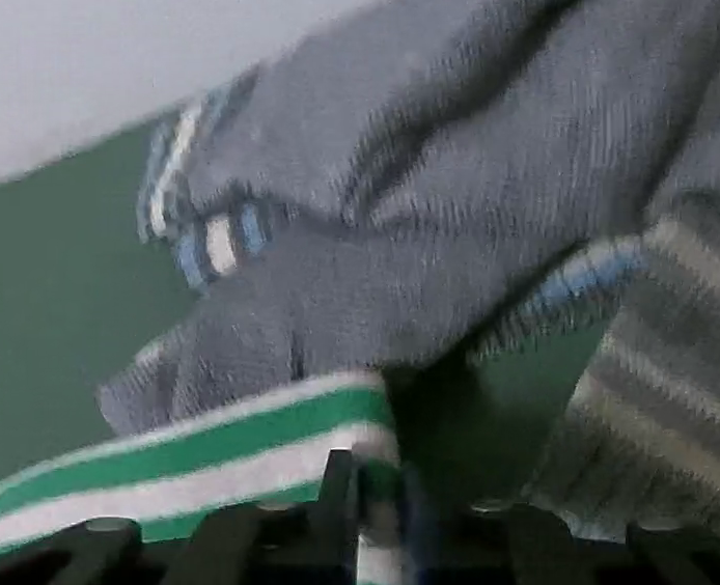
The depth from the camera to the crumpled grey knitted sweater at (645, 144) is 0.187 metres.
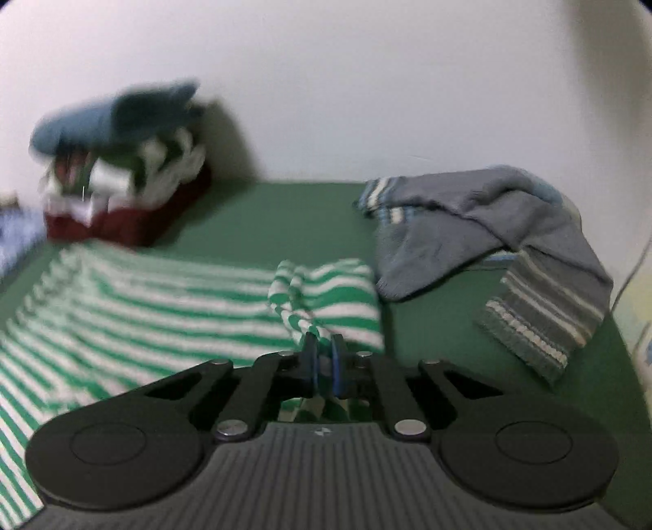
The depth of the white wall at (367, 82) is 0.342 metres.
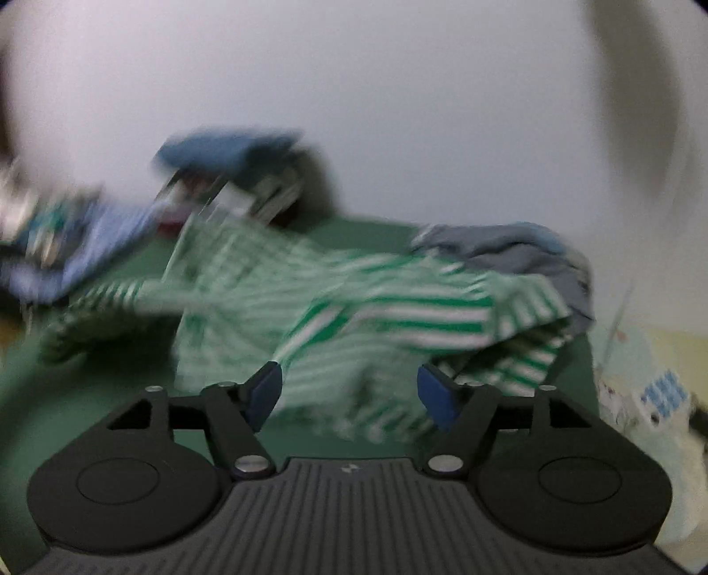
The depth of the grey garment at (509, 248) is 0.431 metres.
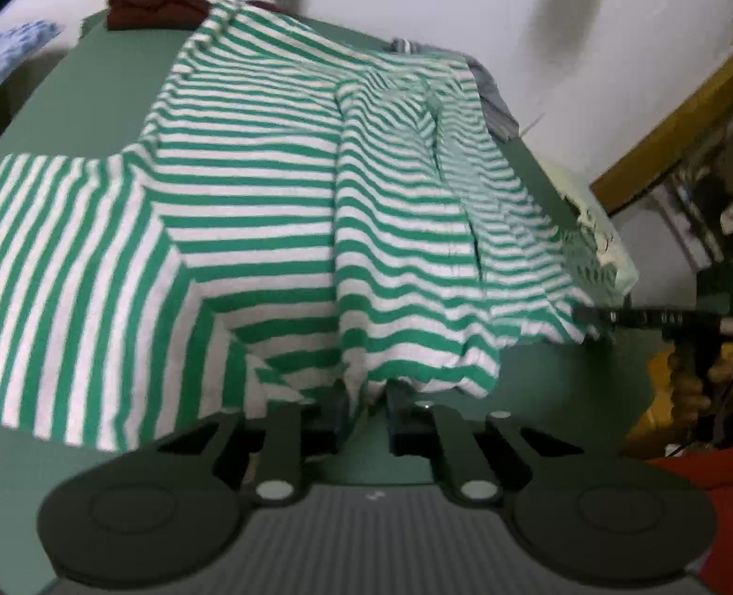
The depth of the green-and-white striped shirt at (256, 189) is 0.223 metres.
